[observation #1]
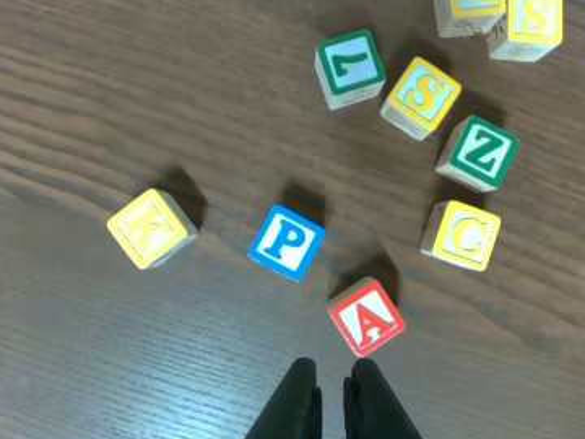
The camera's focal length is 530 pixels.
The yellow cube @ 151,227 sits 0.27 m from the camera.
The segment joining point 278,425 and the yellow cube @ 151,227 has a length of 0.21 m.
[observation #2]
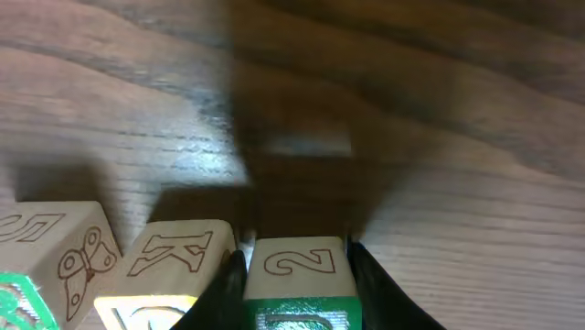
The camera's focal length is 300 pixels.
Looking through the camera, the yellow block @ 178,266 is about 0.08 m away.
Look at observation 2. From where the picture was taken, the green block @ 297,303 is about 0.07 m away.
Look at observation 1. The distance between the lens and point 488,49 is 0.30 m.
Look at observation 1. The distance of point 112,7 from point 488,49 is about 0.22 m.
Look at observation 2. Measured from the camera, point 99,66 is 0.08 m away.
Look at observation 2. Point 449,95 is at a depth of 0.08 m.
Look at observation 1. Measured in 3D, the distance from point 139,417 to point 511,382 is 0.21 m.
